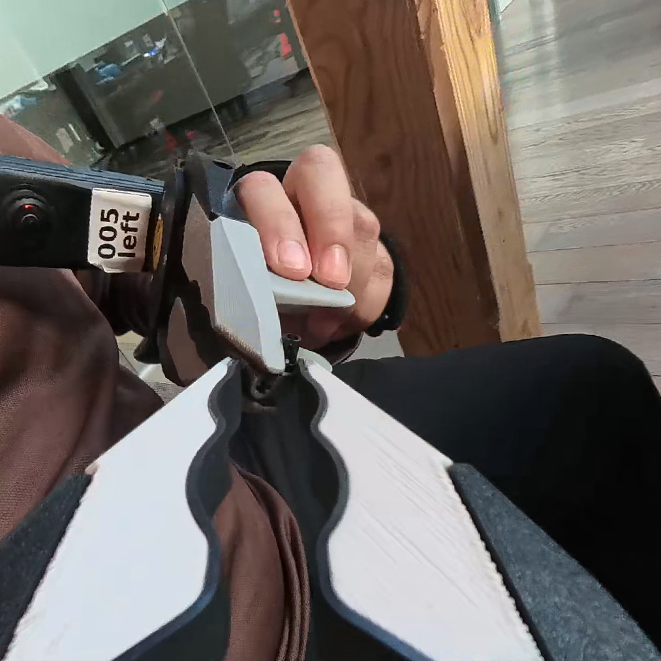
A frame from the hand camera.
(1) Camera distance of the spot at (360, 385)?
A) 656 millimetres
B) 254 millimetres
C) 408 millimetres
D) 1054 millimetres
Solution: C
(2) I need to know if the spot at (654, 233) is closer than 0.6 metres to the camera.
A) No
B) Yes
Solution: A
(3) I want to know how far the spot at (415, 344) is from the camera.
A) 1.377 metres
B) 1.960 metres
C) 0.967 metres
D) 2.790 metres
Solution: C
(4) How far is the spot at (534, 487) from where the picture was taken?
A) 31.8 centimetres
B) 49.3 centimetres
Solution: A
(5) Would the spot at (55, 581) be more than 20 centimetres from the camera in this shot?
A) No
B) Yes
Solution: A
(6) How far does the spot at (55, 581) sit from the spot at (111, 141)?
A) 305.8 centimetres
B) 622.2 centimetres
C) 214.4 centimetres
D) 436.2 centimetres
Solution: D
